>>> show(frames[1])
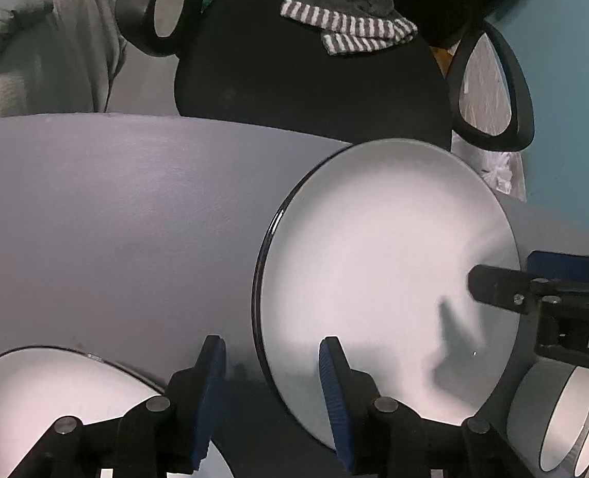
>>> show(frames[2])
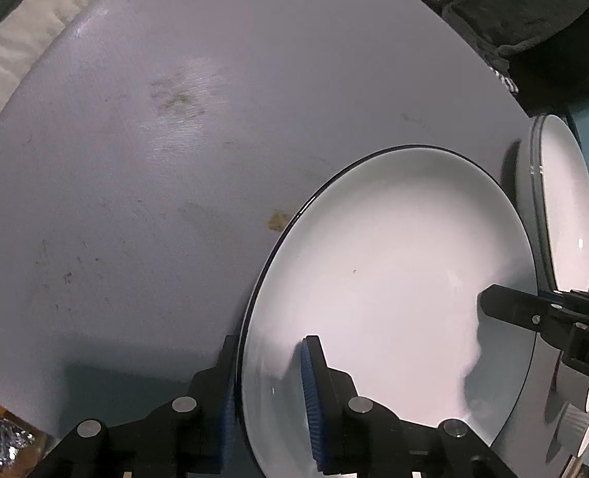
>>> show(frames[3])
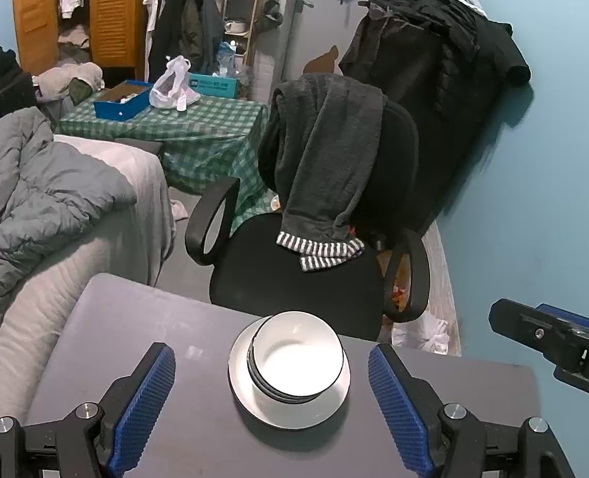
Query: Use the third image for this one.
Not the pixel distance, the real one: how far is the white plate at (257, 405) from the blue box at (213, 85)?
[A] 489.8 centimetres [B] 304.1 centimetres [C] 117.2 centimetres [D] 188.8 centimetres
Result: [D] 188.8 centimetres
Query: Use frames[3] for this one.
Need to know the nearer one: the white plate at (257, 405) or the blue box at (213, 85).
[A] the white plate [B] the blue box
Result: [A] the white plate
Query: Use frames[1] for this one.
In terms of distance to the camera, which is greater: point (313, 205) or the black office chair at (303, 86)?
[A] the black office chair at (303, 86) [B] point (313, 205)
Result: [A] the black office chair at (303, 86)
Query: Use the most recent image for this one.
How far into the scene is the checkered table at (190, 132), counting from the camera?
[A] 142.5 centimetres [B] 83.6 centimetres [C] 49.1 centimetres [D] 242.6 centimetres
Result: [A] 142.5 centimetres
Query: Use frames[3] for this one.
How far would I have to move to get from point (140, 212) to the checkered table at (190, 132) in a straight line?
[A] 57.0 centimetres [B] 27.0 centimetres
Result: [A] 57.0 centimetres
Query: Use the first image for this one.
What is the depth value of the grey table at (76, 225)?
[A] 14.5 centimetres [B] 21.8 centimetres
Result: [A] 14.5 centimetres
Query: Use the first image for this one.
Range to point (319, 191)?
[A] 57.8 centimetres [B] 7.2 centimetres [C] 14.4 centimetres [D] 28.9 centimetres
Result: [C] 14.4 centimetres
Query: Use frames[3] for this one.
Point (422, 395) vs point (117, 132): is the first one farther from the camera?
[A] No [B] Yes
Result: [A] No
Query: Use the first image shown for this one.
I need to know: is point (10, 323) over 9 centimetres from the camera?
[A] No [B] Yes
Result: [B] Yes
